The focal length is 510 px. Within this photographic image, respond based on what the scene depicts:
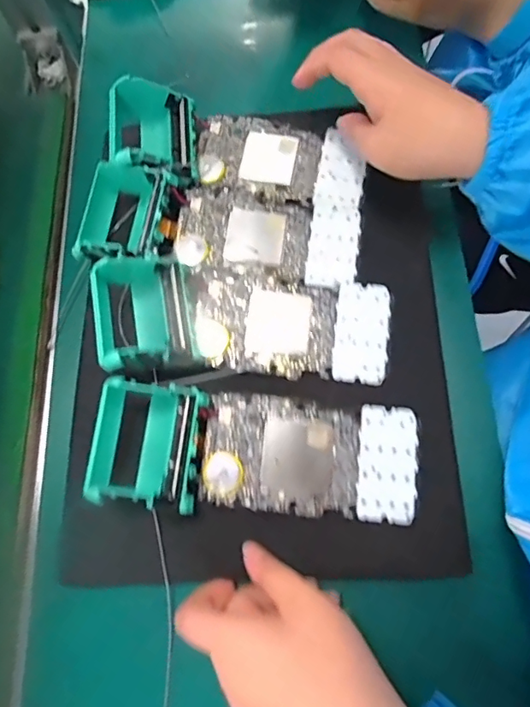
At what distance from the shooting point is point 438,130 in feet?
0.986

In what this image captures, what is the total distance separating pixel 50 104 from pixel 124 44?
0.323ft

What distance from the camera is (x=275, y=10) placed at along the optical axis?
47.8 cm

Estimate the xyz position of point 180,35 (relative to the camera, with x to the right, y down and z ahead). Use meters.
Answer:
(-0.078, -0.295, 0.470)

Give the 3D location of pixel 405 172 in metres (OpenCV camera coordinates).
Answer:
(0.089, -0.115, 0.321)

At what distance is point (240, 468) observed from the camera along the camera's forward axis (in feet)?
1.011

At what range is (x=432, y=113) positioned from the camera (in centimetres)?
29.9

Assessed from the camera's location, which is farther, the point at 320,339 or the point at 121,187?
the point at 121,187

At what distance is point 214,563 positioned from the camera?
310 mm

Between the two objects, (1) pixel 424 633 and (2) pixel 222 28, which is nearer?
(1) pixel 424 633

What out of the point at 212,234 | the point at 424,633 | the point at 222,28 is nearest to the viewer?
the point at 424,633

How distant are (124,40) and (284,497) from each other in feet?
1.437

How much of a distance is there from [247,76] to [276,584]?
450 mm

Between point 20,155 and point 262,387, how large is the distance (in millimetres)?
294

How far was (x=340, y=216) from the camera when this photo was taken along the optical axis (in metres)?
0.366

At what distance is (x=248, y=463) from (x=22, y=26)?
0.407 metres

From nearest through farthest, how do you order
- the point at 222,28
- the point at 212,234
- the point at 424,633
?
1. the point at 424,633
2. the point at 212,234
3. the point at 222,28

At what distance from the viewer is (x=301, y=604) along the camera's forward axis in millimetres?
255

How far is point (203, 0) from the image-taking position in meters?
0.471

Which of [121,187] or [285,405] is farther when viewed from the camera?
[121,187]

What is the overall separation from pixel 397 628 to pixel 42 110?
47.6 centimetres

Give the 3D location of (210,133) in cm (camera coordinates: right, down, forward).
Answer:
(-4.2, -16.8, 38.8)

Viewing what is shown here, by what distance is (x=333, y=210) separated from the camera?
0.368 meters
